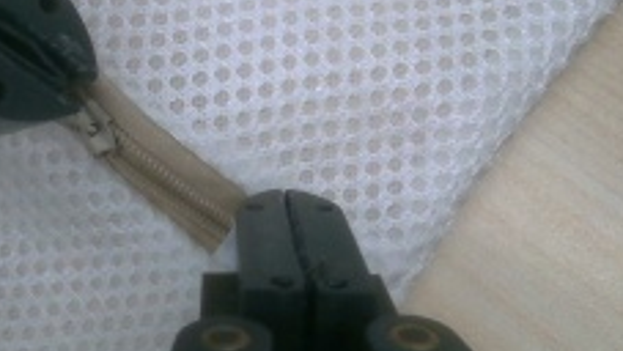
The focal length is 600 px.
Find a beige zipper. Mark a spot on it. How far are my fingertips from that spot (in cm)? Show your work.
Where the fingertips would meet: pixel (276, 237), depth ≈ 11.2 cm
Beige zipper: pixel (163, 176), depth ≈ 11.7 cm
Ahead = object depth − fingertip depth = 11.7 − 11.2 = 0.5 cm
Right of the fingertips ≈ -2.2 cm
Down from the fingertips ≈ -1.2 cm
Total distance = √(ahead² + right² + down²) = √(0.5² + (-2.2)² + (-1.2)²) = 2.6 cm
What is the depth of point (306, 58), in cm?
11.7
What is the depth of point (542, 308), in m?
0.11
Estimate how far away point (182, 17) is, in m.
0.12
